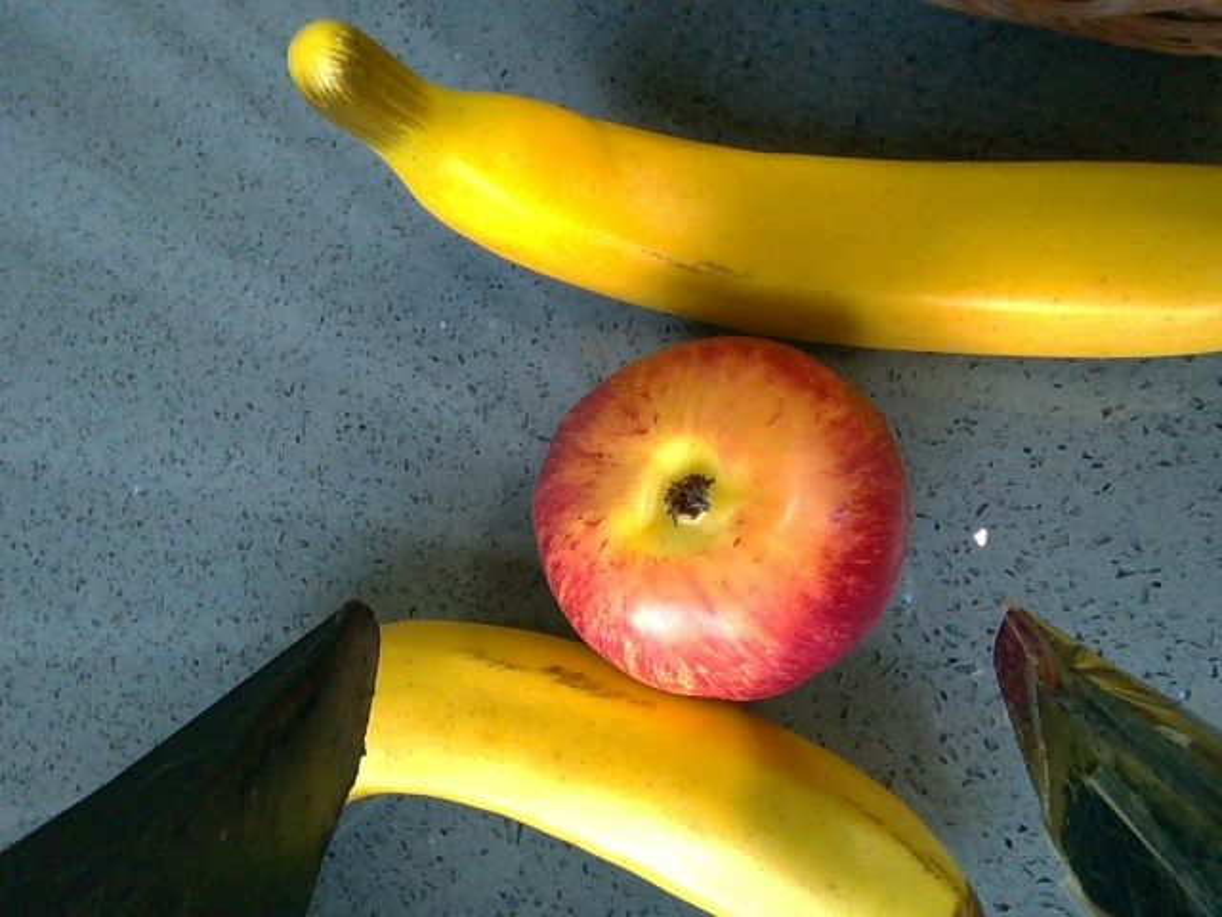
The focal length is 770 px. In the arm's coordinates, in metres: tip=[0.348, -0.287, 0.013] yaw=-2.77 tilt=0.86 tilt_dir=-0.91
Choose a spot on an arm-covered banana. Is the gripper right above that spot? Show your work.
Arm-covered banana: pixel (631, 755)
Spot straight below the gripper: (705, 643)
Error right in the image ≈ -0.019 m
Error up in the image ≈ -0.019 m
Image right, in the arm's axes = (cos(yaw), sin(yaw)) = (cos(-2.77), sin(-2.77)) = (-0.932, -0.363)
Image up, in the arm's axes = (-sin(yaw), cos(yaw)) = (0.363, -0.932)
Move = error right × image right + error up × image up = -0.019 × (-0.932, -0.363) + (-0.019) × (0.363, -0.932) = (0.011, 0.025) m
Target = tip + move = (0.348, -0.287) + (0.011, 0.025) = (0.359, -0.262) m
Length of the move = √(0.011² + 0.025²) = 0.027 m
Lined up (within 0.02 m)? 0.027 ≥ 0.02, so no
